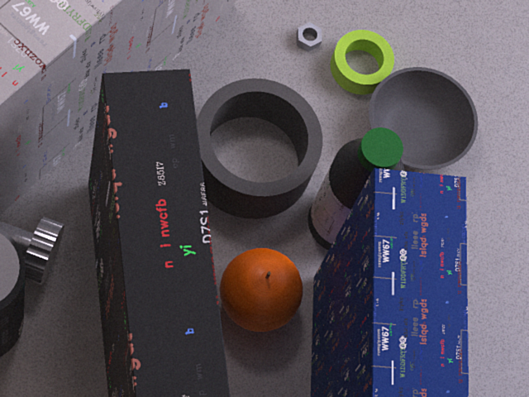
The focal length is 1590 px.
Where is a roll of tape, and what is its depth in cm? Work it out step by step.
Location: (366, 45)
Opposite edges: (339, 84), (382, 37)
Size in pixels = sqrt((382 - 339)^2 + (84 - 37)^2) = 64 px
Real size ≈ 5.3 cm
Depth = focal length * real size / size in pixels = 1590 * 5.3 / 64 = 131.7 cm
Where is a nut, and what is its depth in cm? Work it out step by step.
Location: (312, 31)
Opposite edges: (308, 22), (308, 51)
Size in pixels = 51 - 22 = 29 px
Real size ≈ 2.4 cm
Depth = focal length * real size / size in pixels = 1590 * 2.4 / 29 = 131.6 cm
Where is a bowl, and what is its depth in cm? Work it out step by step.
Location: (426, 116)
Opposite edges: (388, 75), (461, 157)
Size in pixels = sqrt((461 - 388)^2 + (157 - 75)^2) = 110 px
Real size ≈ 8.8 cm
Depth = focal length * real size / size in pixels = 1590 * 8.8 / 110 = 127.2 cm
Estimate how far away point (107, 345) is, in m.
1.148
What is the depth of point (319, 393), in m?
1.151
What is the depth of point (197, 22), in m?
1.253
